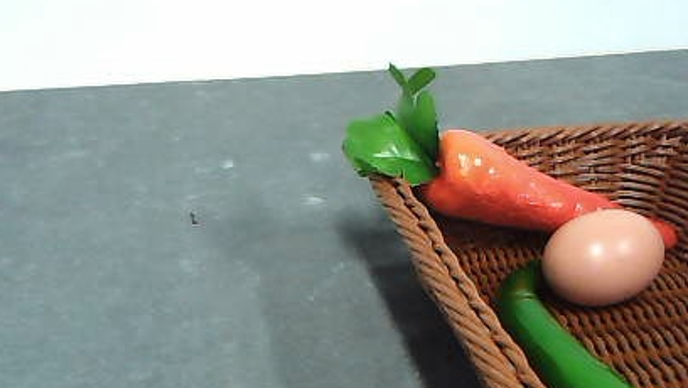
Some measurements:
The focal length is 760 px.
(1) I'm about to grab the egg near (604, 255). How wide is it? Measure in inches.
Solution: About 2.1 inches
